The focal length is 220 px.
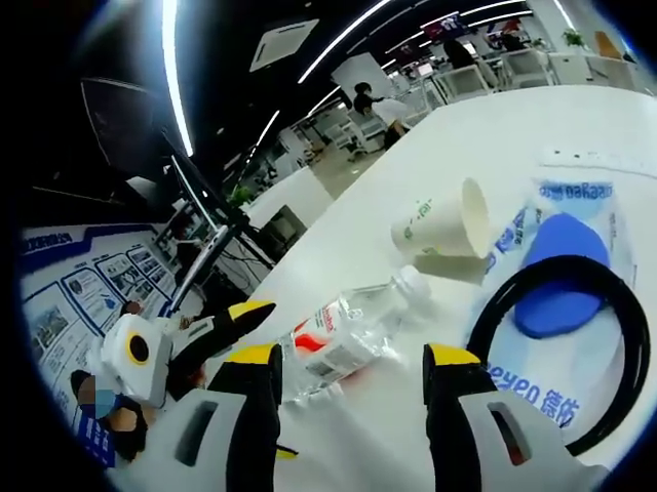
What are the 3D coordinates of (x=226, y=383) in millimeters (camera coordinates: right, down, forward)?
(-48, 51, 61)

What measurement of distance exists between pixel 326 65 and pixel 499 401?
18.957 ft

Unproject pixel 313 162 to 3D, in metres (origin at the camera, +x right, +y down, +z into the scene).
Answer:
(-0.928, -2.140, 4.964)

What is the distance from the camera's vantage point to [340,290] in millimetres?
276

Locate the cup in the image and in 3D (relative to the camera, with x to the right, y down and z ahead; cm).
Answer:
[447,231], at (7.4, -1.5, 15.7)

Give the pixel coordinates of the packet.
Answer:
[563,316]

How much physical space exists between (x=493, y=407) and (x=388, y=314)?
0.119m

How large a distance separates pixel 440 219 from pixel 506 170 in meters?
0.185

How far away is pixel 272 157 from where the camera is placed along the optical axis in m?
4.722

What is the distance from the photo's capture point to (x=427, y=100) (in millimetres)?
2447

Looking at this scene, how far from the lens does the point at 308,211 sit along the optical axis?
1958mm

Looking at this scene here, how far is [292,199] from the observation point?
1.859m

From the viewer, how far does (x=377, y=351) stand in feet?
0.532

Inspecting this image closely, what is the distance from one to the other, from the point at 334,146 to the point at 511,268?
17.538 ft

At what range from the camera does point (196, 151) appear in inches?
136.63

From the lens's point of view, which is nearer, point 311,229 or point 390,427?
point 390,427

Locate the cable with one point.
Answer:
[633,349]

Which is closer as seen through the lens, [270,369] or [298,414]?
[270,369]

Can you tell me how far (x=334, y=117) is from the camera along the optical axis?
4.587 meters

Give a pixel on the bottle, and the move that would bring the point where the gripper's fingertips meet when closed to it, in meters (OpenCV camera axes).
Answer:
[344, 333], offset (-0.017, 0.006, 0.024)

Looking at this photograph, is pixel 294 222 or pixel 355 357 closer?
pixel 355 357
